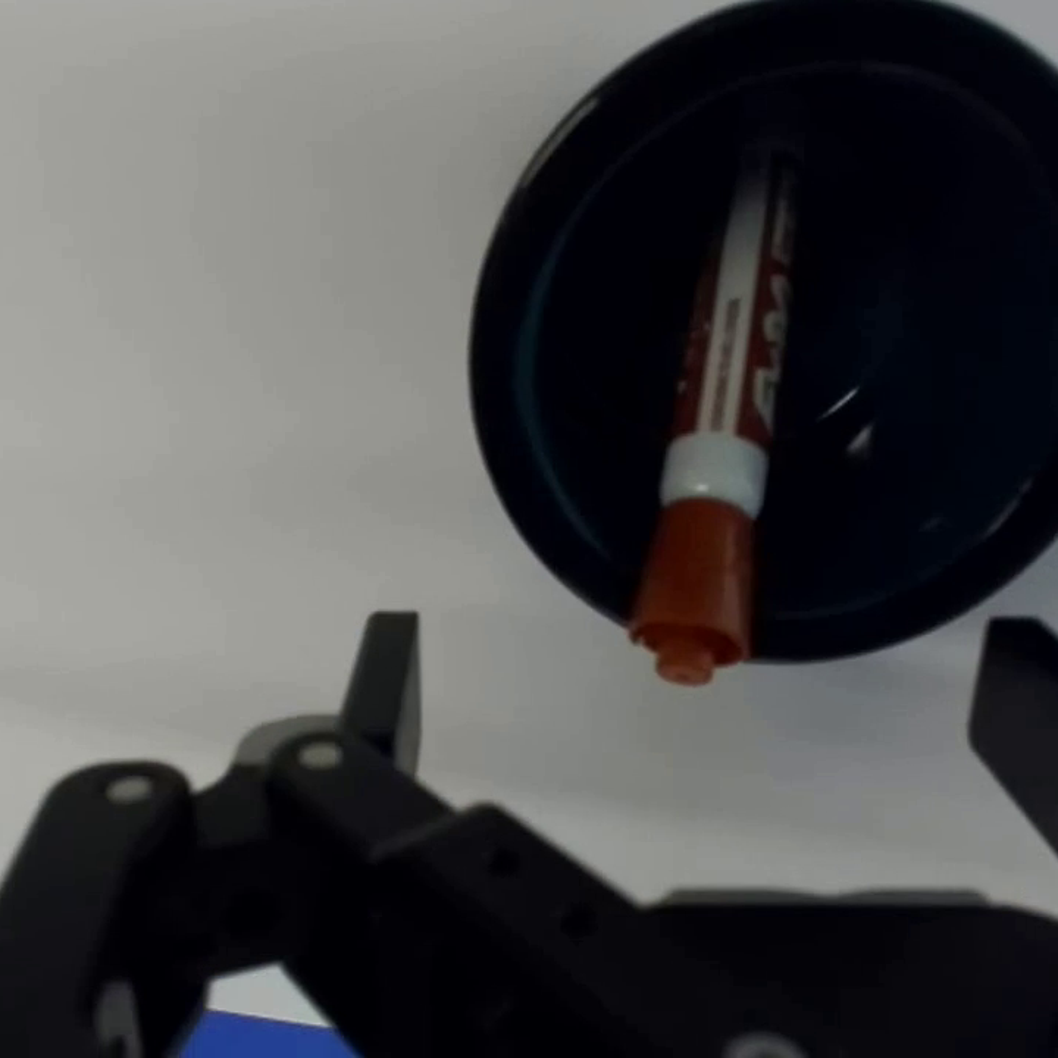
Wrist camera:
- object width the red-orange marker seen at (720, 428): 0.7 inches
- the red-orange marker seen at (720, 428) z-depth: 7.0 inches
